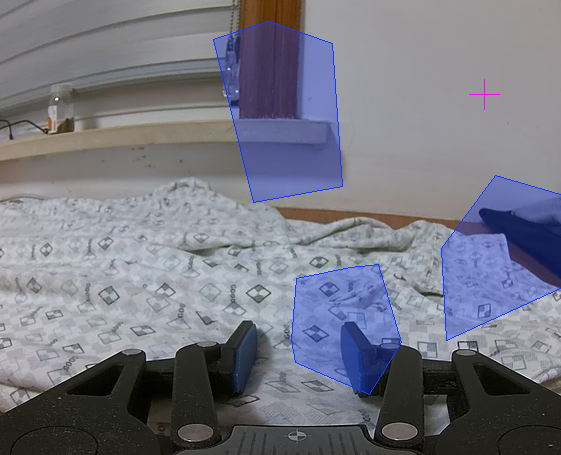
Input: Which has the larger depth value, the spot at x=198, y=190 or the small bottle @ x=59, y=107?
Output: small bottle @ x=59, y=107
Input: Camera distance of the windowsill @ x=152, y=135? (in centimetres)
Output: 40.9
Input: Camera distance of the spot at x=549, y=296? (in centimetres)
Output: 18.6
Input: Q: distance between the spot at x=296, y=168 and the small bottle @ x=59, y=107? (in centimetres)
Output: 41.2
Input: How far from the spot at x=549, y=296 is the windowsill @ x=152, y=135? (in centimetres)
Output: 44.3
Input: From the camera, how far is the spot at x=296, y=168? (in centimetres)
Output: 43.8
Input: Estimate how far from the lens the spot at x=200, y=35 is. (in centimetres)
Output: 46.3
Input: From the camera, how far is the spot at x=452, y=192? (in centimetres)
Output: 41.8
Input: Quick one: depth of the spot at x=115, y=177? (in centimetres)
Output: 47.2
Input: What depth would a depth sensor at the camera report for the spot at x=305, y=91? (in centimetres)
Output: 40.7
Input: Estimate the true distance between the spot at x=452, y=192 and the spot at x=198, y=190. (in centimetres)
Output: 32.4
